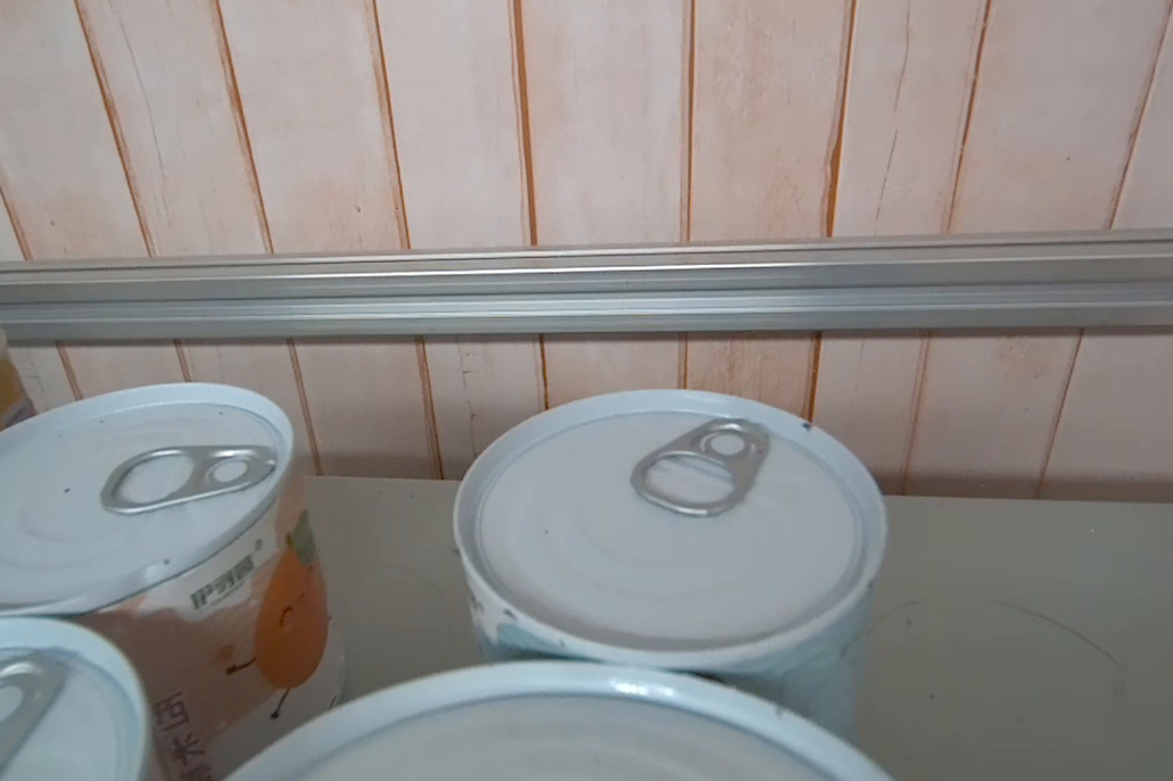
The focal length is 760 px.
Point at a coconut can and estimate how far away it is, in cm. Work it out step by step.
Location: (672, 526)
Opposite edges: (457, 495), (871, 582)
Apparent size = √((871 − 457)² + (582 − 495)²) = 423 px
Actual size ≈ 7.0 cm
Depth = focal length × actual size ÷ apparent size = 760 × 7.0 ÷ 423 = 12.6 cm
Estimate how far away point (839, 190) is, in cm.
34.6
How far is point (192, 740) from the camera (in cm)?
14.5
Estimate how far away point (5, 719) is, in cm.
10.6
